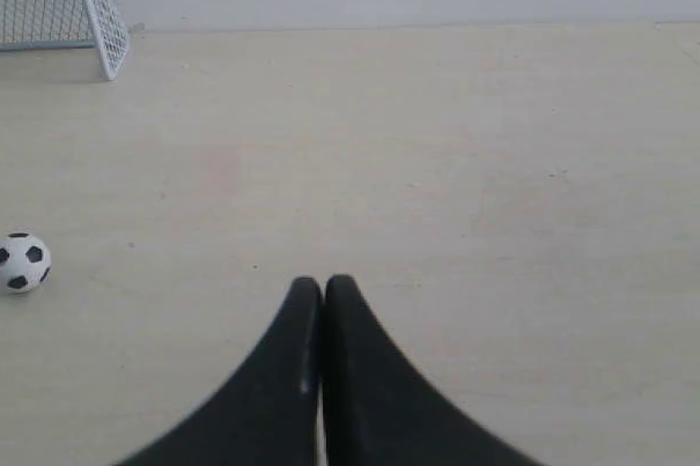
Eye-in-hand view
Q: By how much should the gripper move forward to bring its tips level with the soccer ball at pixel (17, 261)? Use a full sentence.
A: Ignoring sideways offset, the soccer ball at pixel (17, 261) is ahead of the fingertips along the tool axis by 19.1 cm.
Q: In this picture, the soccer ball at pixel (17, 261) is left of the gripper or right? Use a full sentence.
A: Relative to the end effector, the soccer ball at pixel (17, 261) falls on the left.
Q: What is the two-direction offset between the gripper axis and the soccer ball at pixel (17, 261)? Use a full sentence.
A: The in-plane displacement from the gripper axis to the soccer ball at pixel (17, 261) amounts to 17.5 cm to the left and 9.5 cm down.
